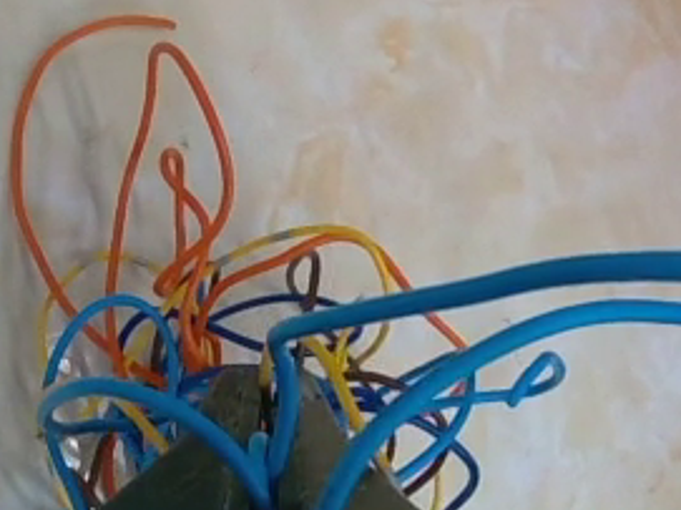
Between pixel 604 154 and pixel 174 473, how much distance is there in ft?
0.802

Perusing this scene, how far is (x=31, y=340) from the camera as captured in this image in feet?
0.638

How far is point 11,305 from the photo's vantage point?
19.3 centimetres

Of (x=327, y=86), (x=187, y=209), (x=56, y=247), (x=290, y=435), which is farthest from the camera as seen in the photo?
(x=327, y=86)

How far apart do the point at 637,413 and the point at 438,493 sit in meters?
0.088

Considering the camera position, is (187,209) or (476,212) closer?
(187,209)

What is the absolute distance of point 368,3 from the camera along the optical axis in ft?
0.865

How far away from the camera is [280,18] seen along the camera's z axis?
0.803 feet

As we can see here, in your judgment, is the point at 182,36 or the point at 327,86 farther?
the point at 327,86

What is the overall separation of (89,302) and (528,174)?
0.144 meters

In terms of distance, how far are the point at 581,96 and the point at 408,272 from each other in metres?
0.095

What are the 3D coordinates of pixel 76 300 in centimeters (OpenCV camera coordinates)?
(-5.5, 0.9, 20.2)

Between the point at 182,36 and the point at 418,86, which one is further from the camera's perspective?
the point at 418,86

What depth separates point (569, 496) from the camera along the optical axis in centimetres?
28.5

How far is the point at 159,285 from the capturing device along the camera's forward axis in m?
0.212

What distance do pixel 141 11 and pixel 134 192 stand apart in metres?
0.042

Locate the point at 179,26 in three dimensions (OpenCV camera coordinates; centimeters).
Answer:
(-3.8, -5.3, 22.6)

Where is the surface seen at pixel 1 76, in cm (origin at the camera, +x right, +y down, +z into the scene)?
(-7.0, -3.7, 19.8)

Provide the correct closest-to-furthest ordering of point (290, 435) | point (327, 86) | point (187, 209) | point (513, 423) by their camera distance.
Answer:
point (290, 435)
point (187, 209)
point (327, 86)
point (513, 423)

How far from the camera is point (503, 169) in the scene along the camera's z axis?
0.287 meters

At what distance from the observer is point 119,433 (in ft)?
0.629

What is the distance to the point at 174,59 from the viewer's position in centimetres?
22.4
